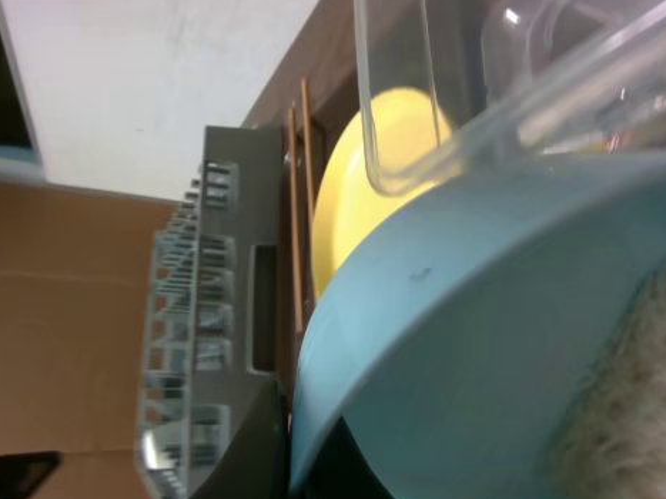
Question: I need to know if the spot at pixel (501, 124) is closer than 9 centimetres to the camera. (Y/N)
Answer: N

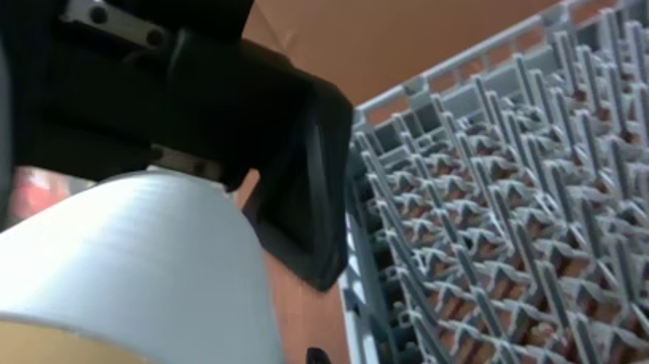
Question: I need to know if the spot at pixel (188, 89) is closer than 32 centimetres to the camera. (Y/N)
Answer: Y

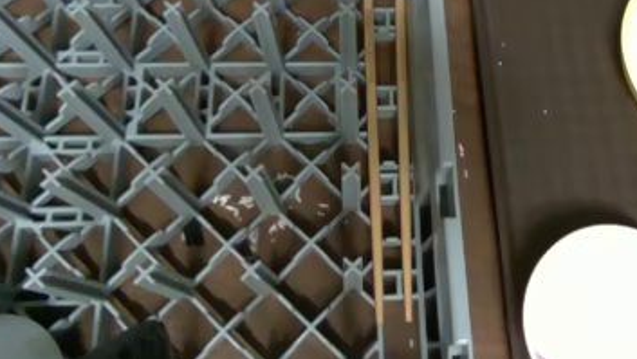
Question: I need to know if the spot at pixel (38, 258) is closer than 91 centimetres to the camera. (Y/N)
Answer: Y

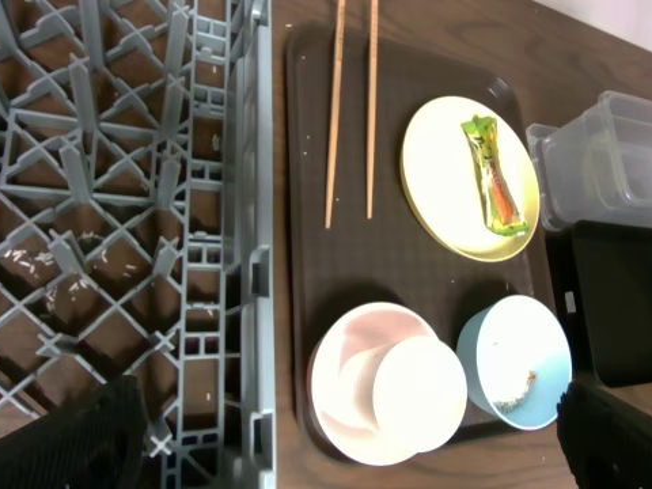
Question: I need to know if the spot at pixel (557, 315) is closer than 28 centimetres to the camera. (Y/N)
Answer: N

